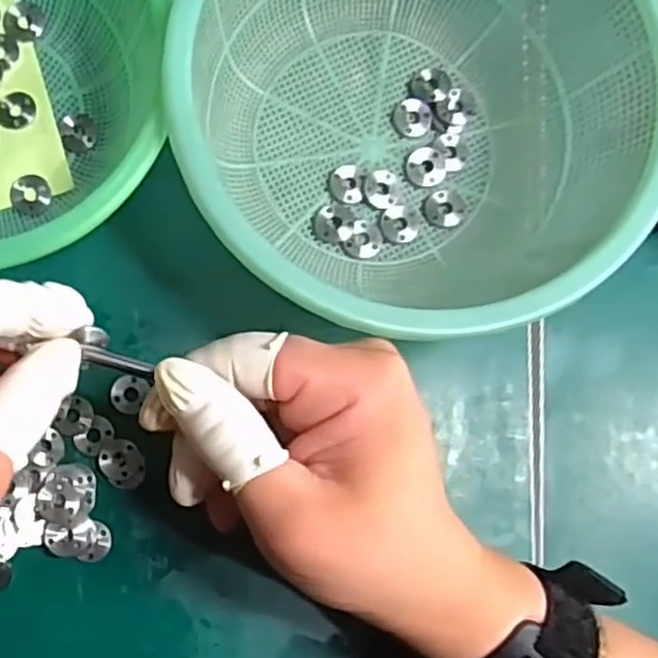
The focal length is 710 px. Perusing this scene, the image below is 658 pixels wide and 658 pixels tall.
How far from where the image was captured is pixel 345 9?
349 millimetres

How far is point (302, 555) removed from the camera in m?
0.22

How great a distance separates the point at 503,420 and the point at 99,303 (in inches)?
7.15

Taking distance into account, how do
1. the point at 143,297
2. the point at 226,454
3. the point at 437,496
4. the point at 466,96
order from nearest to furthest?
the point at 226,454
the point at 437,496
the point at 143,297
the point at 466,96

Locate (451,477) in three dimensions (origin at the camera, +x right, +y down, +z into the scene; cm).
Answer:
(4.7, 6.6, 32.6)

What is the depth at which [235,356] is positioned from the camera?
237 millimetres

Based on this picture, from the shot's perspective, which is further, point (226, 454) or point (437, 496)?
point (437, 496)

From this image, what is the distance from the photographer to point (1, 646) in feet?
0.83

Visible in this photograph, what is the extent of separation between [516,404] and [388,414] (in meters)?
0.12

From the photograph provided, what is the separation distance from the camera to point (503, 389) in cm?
34.1

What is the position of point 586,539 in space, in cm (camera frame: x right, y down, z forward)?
(10.4, 9.4, 34.1)

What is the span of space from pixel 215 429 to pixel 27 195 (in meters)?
0.15

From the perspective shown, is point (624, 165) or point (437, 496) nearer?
point (437, 496)

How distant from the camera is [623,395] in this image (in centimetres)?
35.9

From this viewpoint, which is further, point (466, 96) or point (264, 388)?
point (466, 96)

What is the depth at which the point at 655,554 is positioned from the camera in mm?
349

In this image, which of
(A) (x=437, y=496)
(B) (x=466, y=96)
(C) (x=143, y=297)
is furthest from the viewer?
(B) (x=466, y=96)

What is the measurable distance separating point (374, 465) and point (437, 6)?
0.23m

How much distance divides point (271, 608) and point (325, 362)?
11.9 cm

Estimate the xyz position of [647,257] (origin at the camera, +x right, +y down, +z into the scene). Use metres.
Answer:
(0.130, -0.027, 0.369)

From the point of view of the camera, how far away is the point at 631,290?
36.2cm

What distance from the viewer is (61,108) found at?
306 mm

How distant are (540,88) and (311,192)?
0.11 metres
